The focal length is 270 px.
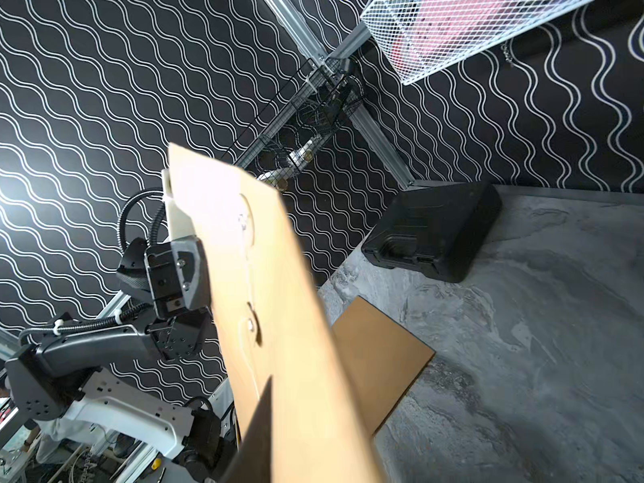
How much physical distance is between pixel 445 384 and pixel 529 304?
0.157m

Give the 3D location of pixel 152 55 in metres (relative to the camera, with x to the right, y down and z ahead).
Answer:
(-0.401, -0.408, 0.596)

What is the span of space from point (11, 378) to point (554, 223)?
83.5cm

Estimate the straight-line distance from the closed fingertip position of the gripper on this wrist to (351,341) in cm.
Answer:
51.2

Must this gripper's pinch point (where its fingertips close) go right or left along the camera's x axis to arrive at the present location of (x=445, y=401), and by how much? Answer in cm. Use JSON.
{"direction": "right", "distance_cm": 17.7}

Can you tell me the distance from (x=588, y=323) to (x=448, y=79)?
1.385ft

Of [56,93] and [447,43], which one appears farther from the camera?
[56,93]

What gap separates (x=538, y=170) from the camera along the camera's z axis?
52.9cm

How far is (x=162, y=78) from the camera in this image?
61.2cm

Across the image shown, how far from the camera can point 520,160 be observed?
543 mm

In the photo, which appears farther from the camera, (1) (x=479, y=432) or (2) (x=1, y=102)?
(2) (x=1, y=102)

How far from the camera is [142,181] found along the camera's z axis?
2.094 ft

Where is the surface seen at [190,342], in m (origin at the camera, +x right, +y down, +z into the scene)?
(-0.181, 0.128, 0.358)

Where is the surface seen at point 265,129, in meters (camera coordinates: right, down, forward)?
(-0.155, -0.280, 0.706)

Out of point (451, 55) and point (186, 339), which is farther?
point (186, 339)

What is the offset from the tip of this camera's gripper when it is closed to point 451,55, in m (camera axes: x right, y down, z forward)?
(0.148, -0.240, 0.211)

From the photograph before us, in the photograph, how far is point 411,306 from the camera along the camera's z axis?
21.20 inches

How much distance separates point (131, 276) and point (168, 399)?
64.6 cm

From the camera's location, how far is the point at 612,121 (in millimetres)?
392

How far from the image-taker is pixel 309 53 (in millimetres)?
710

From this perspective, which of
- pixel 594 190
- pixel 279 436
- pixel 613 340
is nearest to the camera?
pixel 279 436

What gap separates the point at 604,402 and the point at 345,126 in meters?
0.722

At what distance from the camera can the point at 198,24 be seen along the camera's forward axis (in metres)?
0.619

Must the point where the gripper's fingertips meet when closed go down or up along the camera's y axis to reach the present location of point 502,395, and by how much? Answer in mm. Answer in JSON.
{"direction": "down", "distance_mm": 128}

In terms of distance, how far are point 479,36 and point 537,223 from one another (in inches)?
12.93

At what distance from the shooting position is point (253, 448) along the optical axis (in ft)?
0.209

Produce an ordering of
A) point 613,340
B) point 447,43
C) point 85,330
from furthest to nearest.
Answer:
point 85,330, point 613,340, point 447,43
